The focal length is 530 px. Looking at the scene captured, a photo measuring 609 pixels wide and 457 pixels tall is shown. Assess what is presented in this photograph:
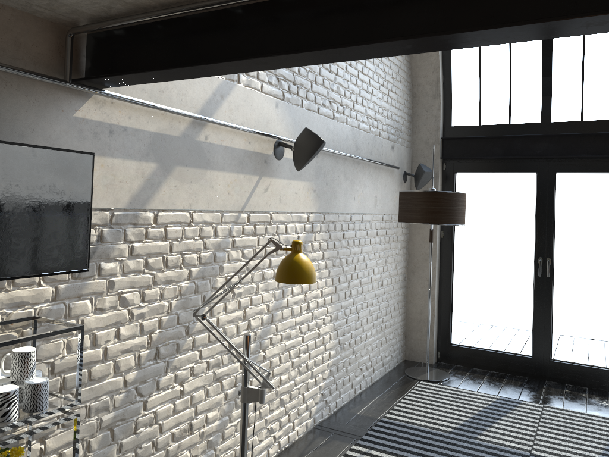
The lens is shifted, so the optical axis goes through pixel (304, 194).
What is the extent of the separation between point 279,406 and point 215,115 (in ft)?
6.98

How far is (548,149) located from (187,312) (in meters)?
4.45

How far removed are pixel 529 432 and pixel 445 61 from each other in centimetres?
396

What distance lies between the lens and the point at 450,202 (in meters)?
4.23

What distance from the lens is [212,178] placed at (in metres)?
3.03

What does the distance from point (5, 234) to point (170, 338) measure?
1360mm

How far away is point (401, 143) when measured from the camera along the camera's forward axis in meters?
6.00

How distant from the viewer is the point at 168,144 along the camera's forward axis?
8.93 ft

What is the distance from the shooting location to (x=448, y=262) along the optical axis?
6185 millimetres

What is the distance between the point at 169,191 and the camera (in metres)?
2.74

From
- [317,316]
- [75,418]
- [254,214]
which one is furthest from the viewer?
[317,316]

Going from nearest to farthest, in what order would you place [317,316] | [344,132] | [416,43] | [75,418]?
[416,43], [75,418], [317,316], [344,132]

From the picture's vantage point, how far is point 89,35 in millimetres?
2264

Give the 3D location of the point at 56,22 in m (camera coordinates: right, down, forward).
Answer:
(-1.01, -0.70, 2.14)

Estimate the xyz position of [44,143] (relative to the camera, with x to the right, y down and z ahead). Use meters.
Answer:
(-1.04, -0.20, 2.11)

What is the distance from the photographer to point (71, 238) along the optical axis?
1.79 metres

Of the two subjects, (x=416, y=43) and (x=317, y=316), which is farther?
(x=317, y=316)

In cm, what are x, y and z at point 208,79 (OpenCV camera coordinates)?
(-55, -65, 299)

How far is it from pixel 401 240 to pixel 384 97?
5.48 feet

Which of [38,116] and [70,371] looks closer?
[38,116]

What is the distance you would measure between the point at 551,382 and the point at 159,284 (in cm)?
472

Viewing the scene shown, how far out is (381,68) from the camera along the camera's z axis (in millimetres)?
5379

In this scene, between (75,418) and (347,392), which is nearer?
(75,418)
